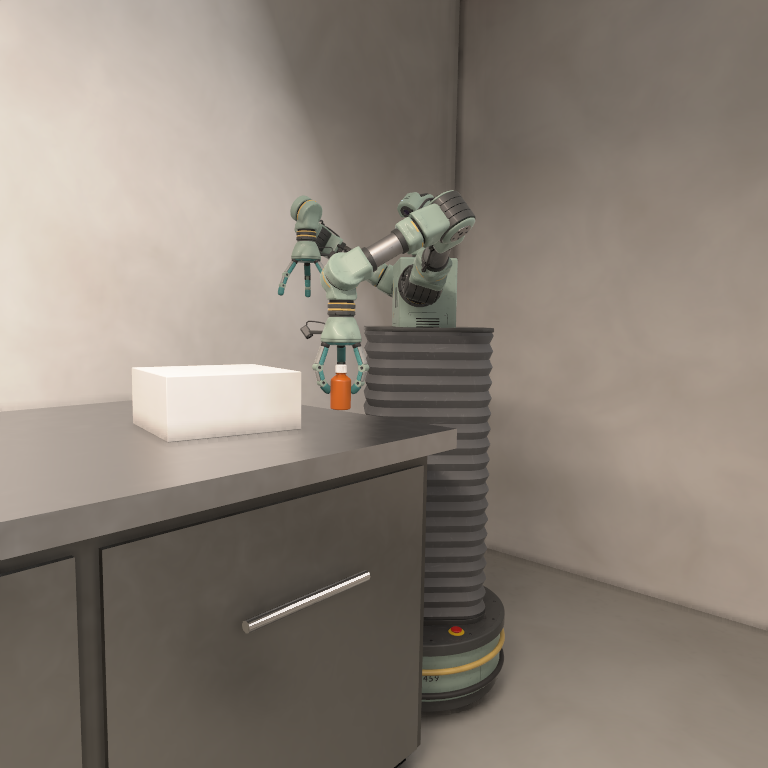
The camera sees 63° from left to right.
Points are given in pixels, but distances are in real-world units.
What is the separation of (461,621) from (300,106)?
197.4cm

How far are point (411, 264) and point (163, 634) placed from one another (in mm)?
1172

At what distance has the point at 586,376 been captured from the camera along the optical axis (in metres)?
2.836

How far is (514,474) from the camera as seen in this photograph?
3118 mm

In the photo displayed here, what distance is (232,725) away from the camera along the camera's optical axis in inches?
45.61

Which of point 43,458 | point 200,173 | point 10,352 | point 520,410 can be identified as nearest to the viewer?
point 43,458

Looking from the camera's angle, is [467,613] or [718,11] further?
[718,11]

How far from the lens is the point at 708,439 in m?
2.513

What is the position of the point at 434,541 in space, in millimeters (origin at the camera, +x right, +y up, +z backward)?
(152, -475, -1873)

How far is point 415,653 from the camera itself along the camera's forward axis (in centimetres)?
157.6

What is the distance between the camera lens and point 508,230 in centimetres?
305.2

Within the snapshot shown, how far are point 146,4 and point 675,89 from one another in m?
2.002

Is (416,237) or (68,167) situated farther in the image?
(68,167)

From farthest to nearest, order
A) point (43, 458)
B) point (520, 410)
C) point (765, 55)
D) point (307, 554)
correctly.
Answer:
1. point (520, 410)
2. point (765, 55)
3. point (307, 554)
4. point (43, 458)

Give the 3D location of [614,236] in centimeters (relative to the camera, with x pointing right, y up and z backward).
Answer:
(100.5, 64.3, -271.1)

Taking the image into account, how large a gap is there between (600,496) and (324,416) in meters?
1.659

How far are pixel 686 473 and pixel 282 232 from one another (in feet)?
6.284

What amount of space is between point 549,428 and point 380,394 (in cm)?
140.6

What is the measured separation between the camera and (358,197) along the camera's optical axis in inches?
106.84

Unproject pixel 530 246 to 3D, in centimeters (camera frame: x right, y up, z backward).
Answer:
(70.2, 65.9, -297.9)

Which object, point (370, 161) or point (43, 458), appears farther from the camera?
point (370, 161)

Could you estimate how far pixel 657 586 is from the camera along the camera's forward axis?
268.5 centimetres

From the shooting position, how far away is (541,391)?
2990 millimetres
